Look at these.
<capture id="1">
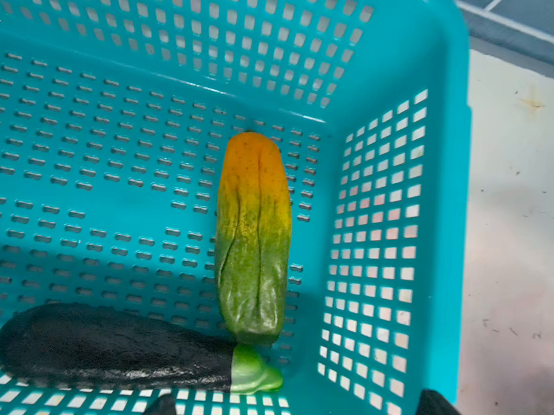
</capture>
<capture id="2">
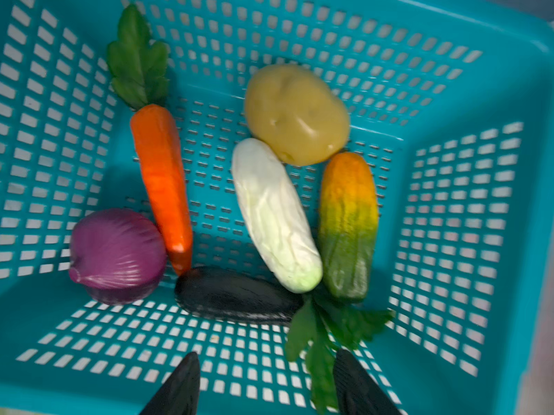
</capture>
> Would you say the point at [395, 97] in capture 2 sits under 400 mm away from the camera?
yes
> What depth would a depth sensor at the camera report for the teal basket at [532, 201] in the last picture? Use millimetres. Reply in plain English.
It's 152 mm away.
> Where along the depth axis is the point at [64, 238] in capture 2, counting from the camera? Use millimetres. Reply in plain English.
It's 181 mm away.
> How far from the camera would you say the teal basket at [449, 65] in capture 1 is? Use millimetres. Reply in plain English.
I'd estimate 161 mm.
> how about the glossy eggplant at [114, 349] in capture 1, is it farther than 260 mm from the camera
no
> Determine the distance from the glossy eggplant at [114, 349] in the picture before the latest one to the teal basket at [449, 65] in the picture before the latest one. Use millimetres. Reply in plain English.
Close to 230 mm.
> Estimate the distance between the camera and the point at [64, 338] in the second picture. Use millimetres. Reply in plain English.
Looks like 145 mm.
